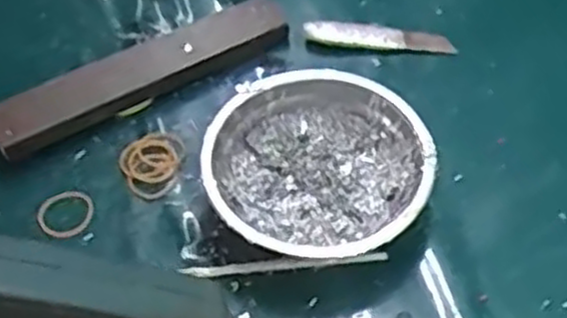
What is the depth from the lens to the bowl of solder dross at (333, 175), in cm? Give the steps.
Edges: (200, 163), (437, 163)
Physical span across the line of sight ≈ 13.8 cm
Apparent span = 437 - 200 = 237 px
Focal length ≈ 800 px
Depth = focal length * physical span / apparent span = 800 * 13.8 / 237 = 46.6 cm
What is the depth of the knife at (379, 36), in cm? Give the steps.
Edges: (303, 32), (451, 43)
Physical span across the line of sight ≈ 10.4 cm
Apparent span = sqrt((451 - 303)^2 + (43 - 32)^2) = 148 px
Depth = focal length * physical span / apparent span = 800 * 10.4 / 148 = 56.2 cm
